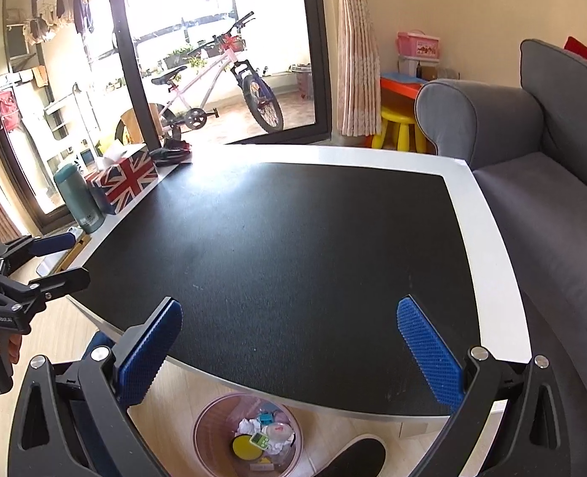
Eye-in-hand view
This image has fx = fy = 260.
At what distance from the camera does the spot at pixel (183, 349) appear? Approx. 263 mm
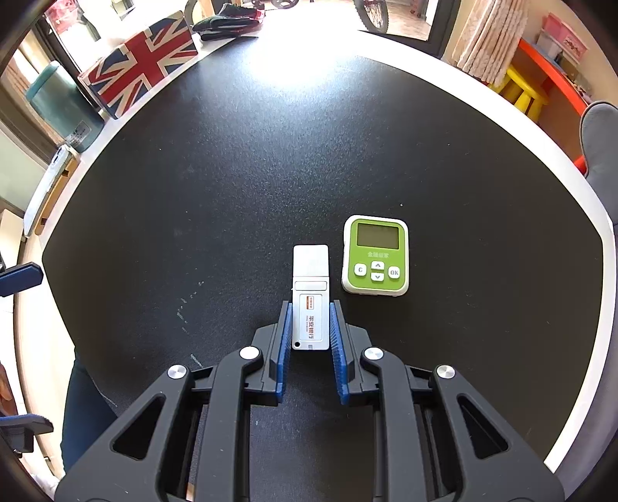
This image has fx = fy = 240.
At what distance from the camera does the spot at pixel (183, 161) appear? Approx. 173 mm
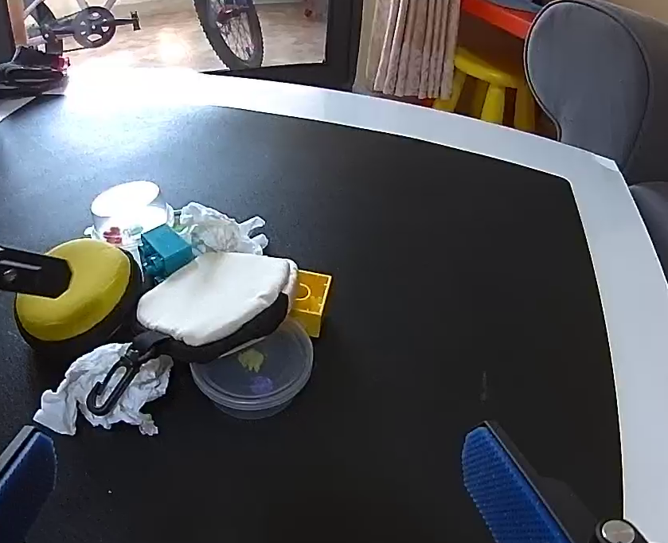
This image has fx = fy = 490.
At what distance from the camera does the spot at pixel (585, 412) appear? Approx. 252 mm
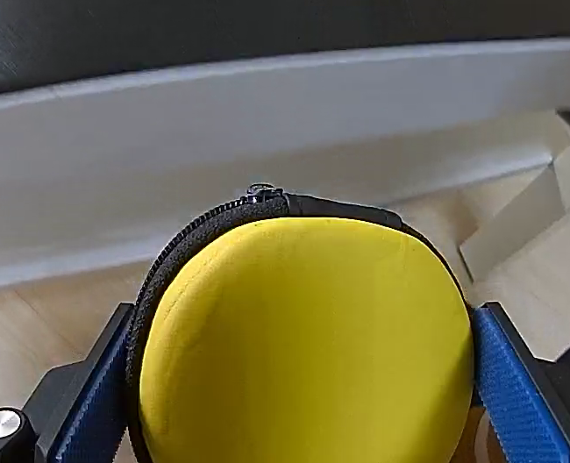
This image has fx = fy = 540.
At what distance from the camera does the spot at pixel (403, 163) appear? Approx. 421 mm
